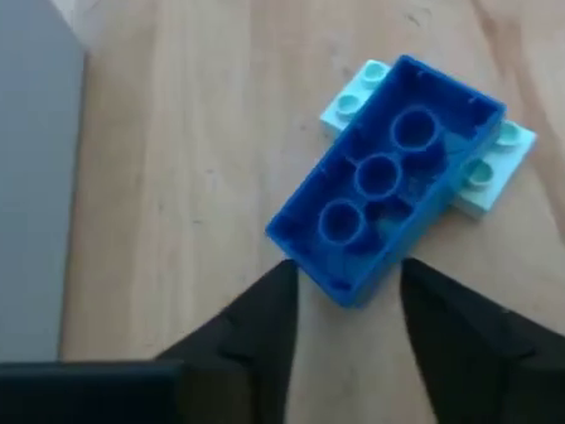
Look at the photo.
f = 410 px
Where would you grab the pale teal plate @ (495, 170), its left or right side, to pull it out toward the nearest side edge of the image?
right
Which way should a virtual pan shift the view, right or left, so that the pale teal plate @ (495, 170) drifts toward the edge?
left
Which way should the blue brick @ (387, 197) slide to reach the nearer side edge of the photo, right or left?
right
